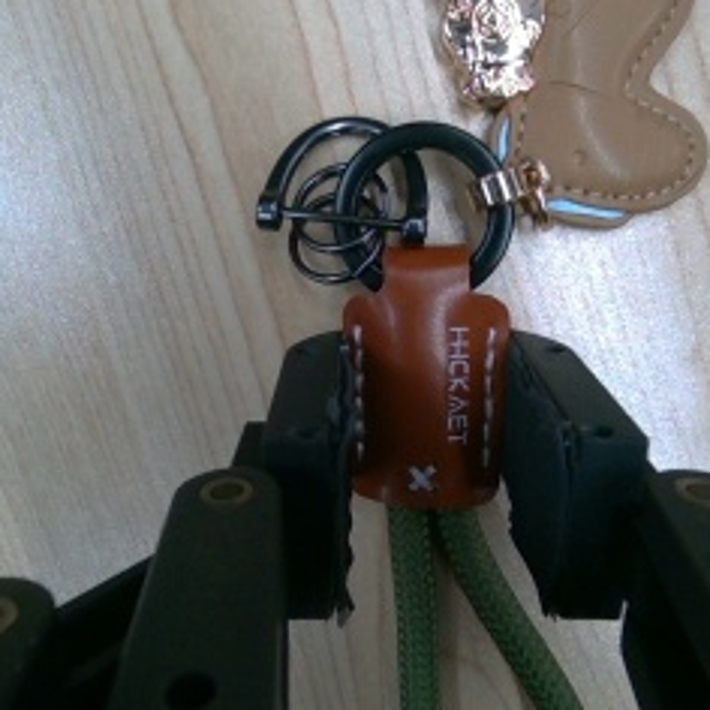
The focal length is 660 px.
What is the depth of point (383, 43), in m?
0.10
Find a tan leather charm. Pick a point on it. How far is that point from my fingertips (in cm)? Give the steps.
Where the fingertips would meet: pixel (420, 386), depth: about 11.2 cm
Tan leather charm: pixel (425, 329), depth: about 8.5 cm
Forward = object depth - fingertip depth = 8.5 - 11.2 = -2.7 cm
Right of the fingertips: about -0.2 cm
Down from the fingertips: about -0.9 cm
Distance = sqrt(forward^2 + right^2 + down^2) = sqrt((-2.7)^2 + (-0.2)^2 + (-0.9)^2) = 2.9 cm
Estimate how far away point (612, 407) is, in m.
0.07
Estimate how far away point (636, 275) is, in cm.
10.7
